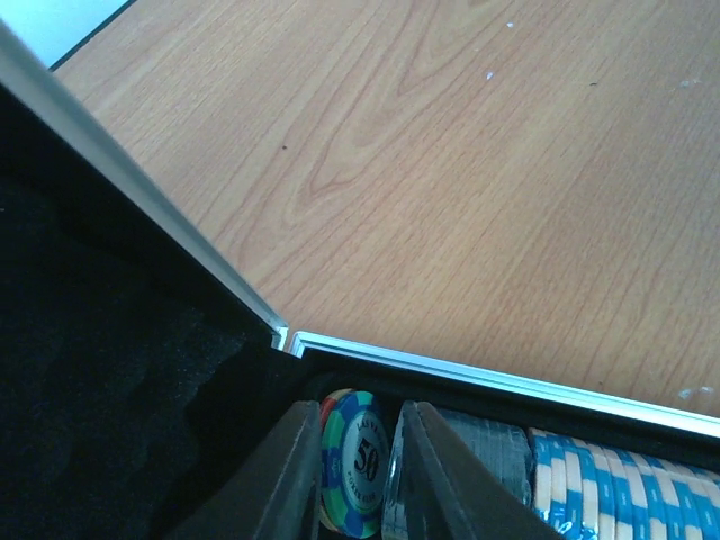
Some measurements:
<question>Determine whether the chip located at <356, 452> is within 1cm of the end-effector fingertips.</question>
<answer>No</answer>
